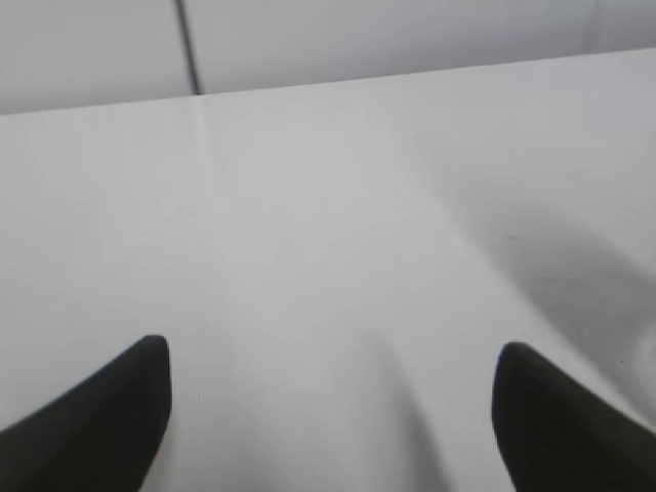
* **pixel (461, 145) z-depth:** 0.377 metres
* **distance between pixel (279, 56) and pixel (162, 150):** 0.174 metres
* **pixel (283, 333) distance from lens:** 0.233 metres
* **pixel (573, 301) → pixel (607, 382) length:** 0.048 metres
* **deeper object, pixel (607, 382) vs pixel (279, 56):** Pixel (279, 56)
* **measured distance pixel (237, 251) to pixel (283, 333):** 0.064 metres
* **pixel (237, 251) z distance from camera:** 0.276 metres
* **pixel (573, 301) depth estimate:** 0.249 metres
